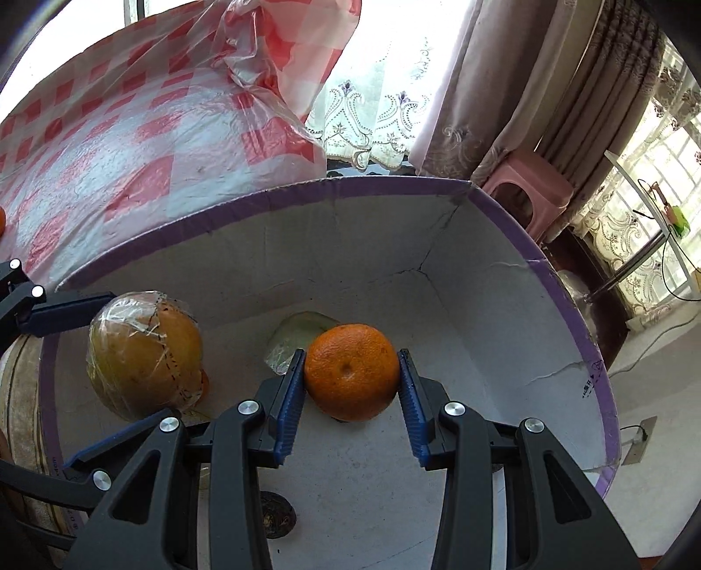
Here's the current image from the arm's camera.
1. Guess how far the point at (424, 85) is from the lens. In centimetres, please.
Estimated at 72.5 centimeters.
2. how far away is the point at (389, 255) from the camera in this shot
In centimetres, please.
About 23.1 centimeters.
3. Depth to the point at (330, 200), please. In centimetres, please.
Roughly 15.8 centimeters from the viewpoint.
